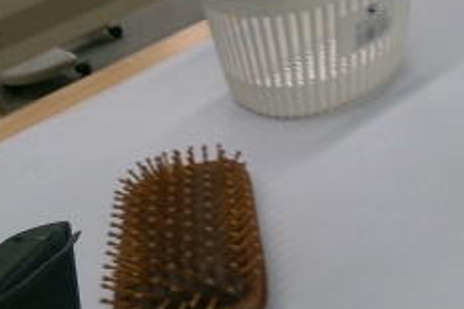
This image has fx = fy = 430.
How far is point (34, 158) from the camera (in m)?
0.37
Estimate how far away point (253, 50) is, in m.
0.29
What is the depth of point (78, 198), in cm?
32.1
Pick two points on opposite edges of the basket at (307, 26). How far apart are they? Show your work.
Actual size ≈ 13.7 cm
Edges: (216, 44), (403, 44)
Apparent size = 403 - 216 = 187 px
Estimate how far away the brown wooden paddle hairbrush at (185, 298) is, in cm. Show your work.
Actual size ≈ 7.9 cm
Edges: (112, 298), (265, 298)
Apparent size = 265 - 112 = 153 px
Distance = focal length * actual size / apparent size = 430 * 7.9 / 153 = 22.2 cm
